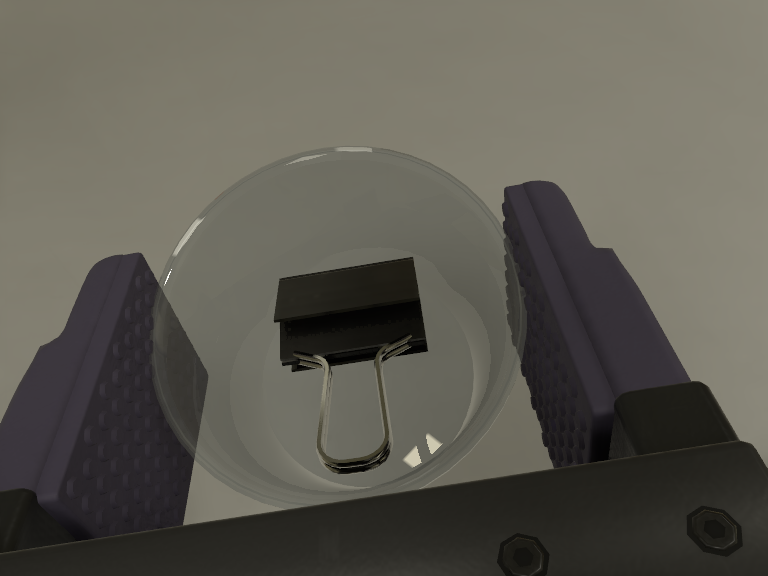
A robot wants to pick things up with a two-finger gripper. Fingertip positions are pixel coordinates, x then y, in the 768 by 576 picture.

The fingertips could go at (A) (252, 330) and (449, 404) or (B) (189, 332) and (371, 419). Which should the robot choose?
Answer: A

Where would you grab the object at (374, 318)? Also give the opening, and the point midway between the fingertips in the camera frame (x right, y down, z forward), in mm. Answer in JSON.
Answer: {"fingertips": [[252, 391], [476, 370]], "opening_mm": 54, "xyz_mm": [-5, 22, 149]}

